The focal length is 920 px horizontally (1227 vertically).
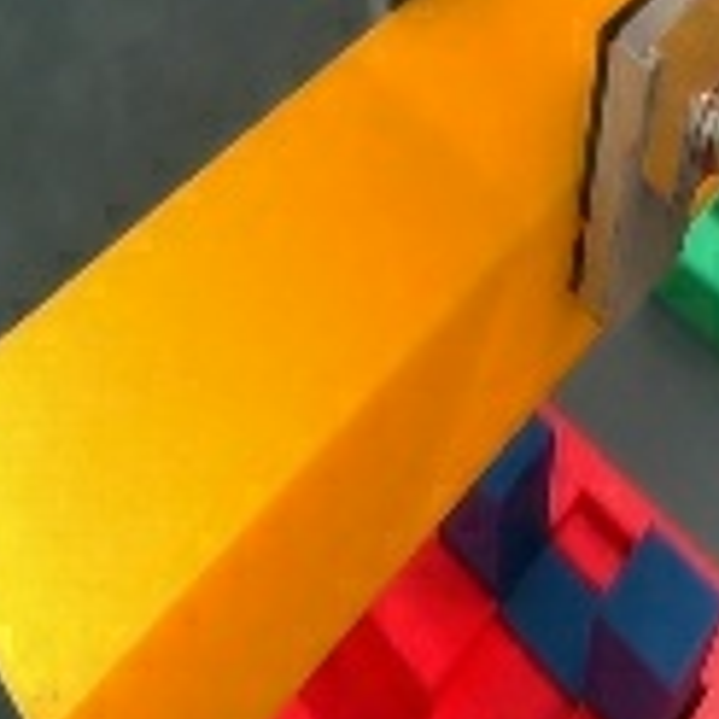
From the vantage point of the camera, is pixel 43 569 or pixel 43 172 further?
pixel 43 172

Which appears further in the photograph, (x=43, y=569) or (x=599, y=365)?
(x=599, y=365)

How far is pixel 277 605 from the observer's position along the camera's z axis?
0.123 metres

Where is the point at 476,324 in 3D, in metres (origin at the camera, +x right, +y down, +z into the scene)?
(0.017, -0.004, 0.131)

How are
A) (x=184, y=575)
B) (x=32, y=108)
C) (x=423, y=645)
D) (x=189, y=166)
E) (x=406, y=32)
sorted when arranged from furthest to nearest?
(x=189, y=166) → (x=32, y=108) → (x=423, y=645) → (x=406, y=32) → (x=184, y=575)

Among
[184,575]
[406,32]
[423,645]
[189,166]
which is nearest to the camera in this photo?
[184,575]

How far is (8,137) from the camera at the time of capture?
1.389 ft

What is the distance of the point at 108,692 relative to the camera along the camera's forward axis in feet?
0.342

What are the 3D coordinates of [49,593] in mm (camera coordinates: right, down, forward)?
(-35, 20, 107)

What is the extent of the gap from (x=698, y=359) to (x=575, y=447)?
0.114 meters

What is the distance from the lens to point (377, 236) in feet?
0.432

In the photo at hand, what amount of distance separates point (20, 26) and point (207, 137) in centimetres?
9.0

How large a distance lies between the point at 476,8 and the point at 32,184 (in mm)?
322

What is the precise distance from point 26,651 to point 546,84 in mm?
96

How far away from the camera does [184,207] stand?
0.135 m

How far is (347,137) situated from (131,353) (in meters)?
0.041

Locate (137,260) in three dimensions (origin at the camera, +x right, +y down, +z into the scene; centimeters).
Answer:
(-3.0, -1.0, 13.0)

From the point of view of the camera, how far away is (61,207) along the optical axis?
434 millimetres

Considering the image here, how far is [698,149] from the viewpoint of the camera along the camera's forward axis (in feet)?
0.383

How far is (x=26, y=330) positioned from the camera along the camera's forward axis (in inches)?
4.92

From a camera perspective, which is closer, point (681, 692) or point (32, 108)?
point (681, 692)

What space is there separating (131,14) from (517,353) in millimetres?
349

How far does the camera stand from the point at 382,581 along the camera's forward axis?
14.3cm
